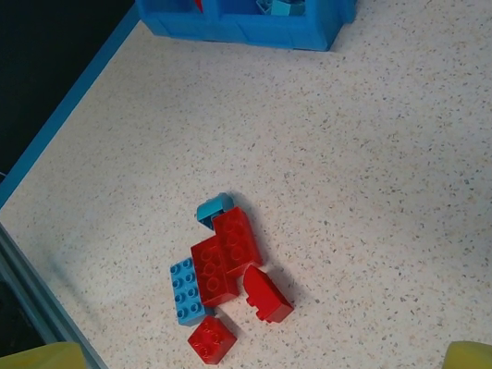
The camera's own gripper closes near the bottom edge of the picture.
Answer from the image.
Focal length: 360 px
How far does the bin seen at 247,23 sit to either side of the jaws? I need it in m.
0.015 m left
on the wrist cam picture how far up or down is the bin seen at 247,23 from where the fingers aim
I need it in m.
0.098 m up
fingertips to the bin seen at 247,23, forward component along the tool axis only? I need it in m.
~0.413 m
